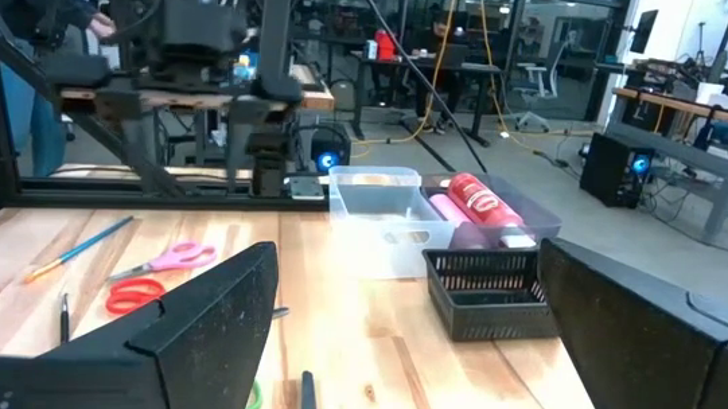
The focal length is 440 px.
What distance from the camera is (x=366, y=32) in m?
4.257

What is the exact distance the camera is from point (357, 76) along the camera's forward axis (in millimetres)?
4543

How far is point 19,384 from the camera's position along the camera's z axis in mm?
41

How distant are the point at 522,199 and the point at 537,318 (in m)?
0.233

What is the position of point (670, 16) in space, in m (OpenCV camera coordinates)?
(3.017, -1.843, 4.145)

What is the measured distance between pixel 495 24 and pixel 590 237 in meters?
2.629

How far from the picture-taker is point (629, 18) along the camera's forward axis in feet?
14.829

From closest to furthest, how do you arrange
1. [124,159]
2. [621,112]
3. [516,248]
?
[516,248], [124,159], [621,112]

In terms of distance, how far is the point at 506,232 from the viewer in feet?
1.776

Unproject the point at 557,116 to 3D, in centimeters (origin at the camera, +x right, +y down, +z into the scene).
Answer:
(231.6, -105.3, 515.3)

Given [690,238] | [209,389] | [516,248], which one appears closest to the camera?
[209,389]

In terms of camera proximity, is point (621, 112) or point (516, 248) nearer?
point (516, 248)

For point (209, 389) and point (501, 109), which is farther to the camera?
point (501, 109)

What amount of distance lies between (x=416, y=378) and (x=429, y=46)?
441.1 cm

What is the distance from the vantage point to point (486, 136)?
5053 mm

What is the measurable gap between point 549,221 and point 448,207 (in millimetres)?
136

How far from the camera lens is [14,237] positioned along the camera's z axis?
0.553m

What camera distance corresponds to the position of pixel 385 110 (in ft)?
16.777

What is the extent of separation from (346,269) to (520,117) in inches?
199.34

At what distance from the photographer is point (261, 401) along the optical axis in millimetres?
362

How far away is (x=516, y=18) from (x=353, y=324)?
4.790 meters

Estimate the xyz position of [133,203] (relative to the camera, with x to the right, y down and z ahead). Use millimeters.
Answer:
(-337, -1, 656)

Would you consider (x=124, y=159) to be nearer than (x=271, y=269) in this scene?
No
